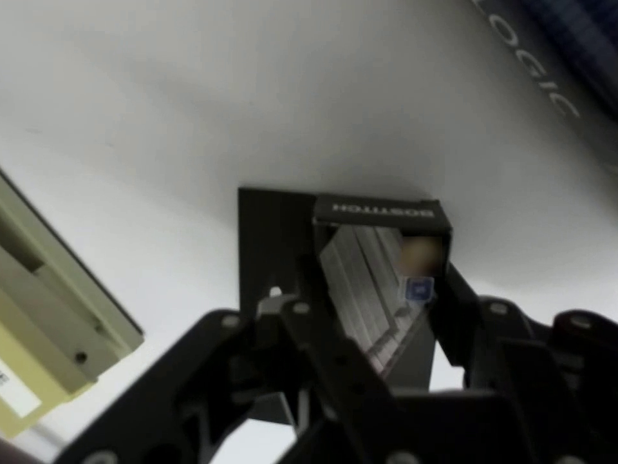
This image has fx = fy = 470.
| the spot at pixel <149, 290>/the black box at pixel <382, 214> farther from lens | the spot at pixel <149, 290> |
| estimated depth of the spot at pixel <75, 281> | 202mm |
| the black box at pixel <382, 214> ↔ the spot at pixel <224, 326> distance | 66mm |
